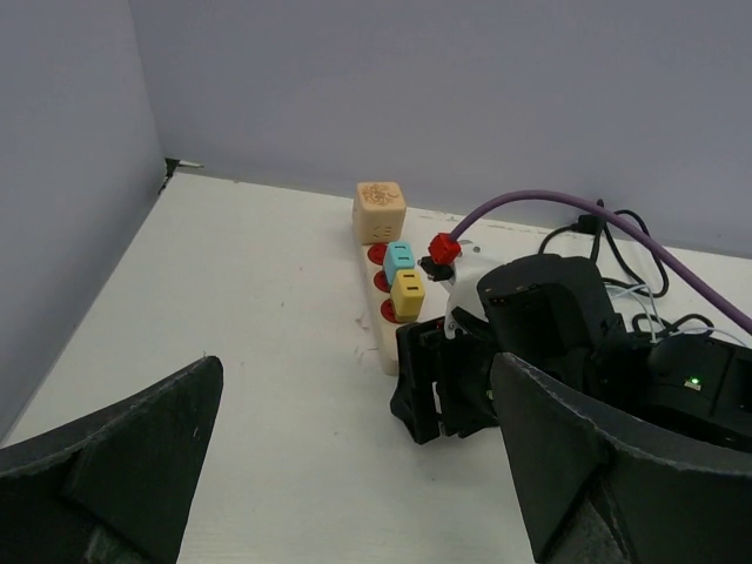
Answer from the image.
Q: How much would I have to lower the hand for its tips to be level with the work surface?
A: 0.299 m
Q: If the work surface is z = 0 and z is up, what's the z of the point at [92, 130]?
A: 0.119 m
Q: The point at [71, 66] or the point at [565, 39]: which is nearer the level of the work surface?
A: The point at [71, 66]
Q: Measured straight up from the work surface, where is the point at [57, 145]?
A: 0.137 m
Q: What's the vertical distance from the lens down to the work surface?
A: 0.425 m
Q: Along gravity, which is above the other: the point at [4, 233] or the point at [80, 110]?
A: The point at [80, 110]
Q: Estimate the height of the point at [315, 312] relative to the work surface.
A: 0.000 m
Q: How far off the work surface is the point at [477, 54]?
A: 0.220 m
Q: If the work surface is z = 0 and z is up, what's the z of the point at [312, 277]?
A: 0.000 m
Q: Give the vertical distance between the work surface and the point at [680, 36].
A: 0.279 m
